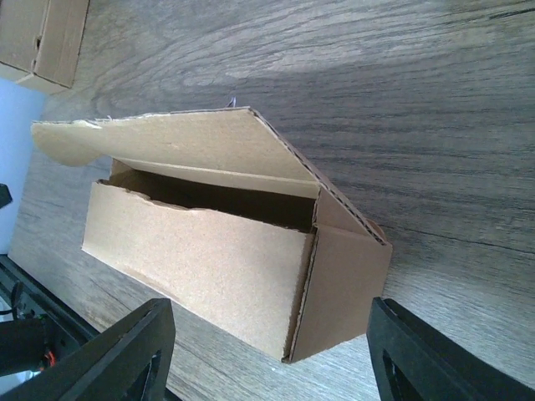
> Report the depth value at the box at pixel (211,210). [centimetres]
15.2 centimetres
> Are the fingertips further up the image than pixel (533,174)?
no
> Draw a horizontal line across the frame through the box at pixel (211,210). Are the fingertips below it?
yes
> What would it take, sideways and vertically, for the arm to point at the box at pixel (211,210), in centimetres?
left 2.8 centimetres; up 0.3 centimetres
